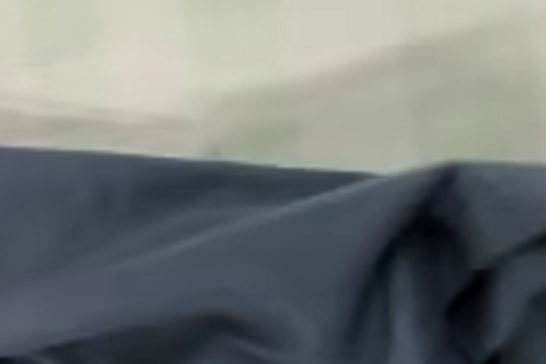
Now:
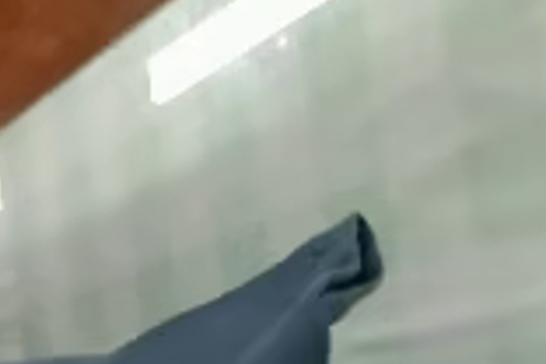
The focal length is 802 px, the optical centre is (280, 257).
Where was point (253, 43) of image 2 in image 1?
out of view
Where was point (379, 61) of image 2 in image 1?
out of view
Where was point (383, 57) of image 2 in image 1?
out of view
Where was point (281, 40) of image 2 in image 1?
out of view
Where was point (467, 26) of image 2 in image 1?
out of view
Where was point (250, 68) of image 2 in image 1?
out of view
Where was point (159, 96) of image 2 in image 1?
out of view
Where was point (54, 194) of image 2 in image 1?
out of view
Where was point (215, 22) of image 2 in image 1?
out of view
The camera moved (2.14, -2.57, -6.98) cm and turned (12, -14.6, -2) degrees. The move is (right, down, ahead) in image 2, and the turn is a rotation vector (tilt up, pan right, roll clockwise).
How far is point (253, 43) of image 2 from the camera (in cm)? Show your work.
Same point in image 1: out of view, so can't triangulate
Depth by eye ≈ 41.4 cm
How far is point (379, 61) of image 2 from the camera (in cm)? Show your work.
Same point in image 1: out of view, so can't triangulate
Depth by eye ≈ 35.4 cm
